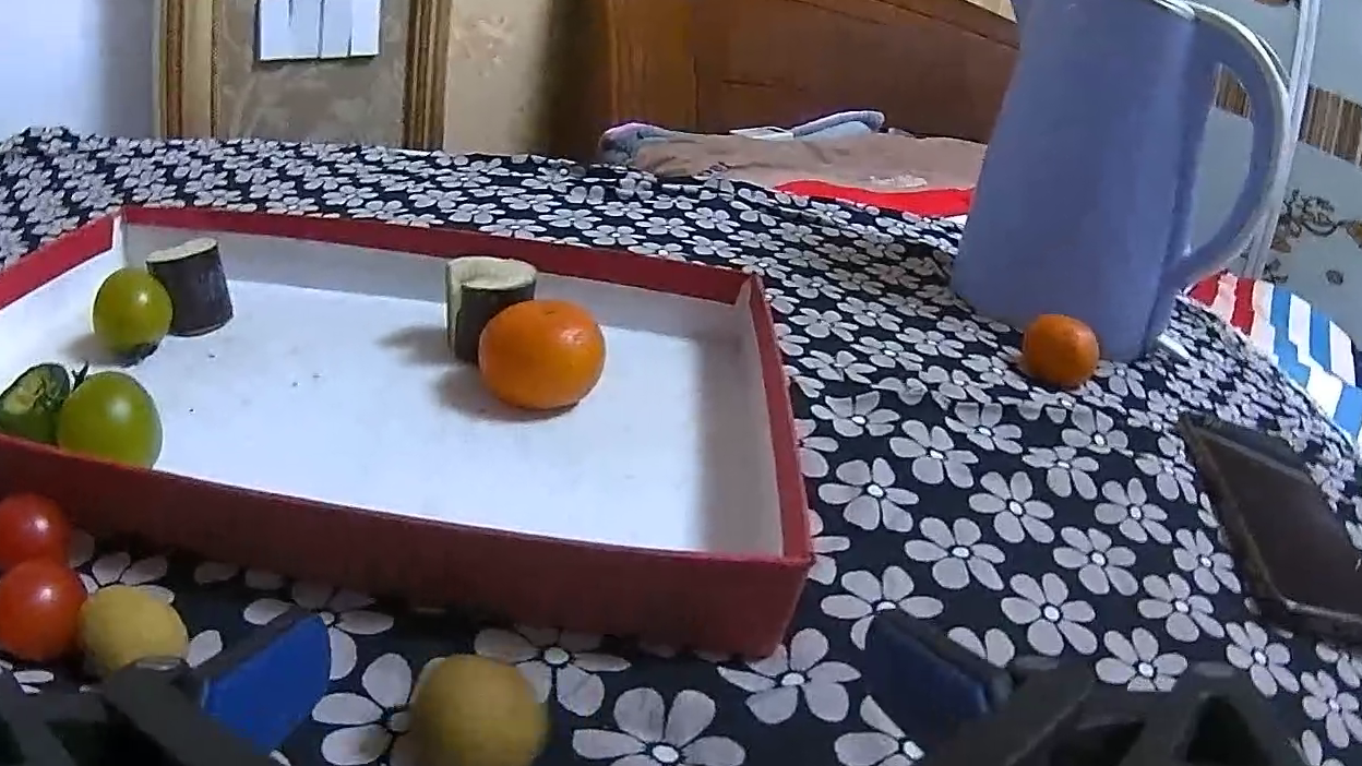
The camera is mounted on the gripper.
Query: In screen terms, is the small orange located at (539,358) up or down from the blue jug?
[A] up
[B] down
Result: B
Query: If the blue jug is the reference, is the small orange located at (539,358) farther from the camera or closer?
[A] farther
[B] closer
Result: B
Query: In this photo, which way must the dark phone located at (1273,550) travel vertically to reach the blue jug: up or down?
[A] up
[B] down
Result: A
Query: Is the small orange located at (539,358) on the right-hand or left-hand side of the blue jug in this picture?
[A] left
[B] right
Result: A
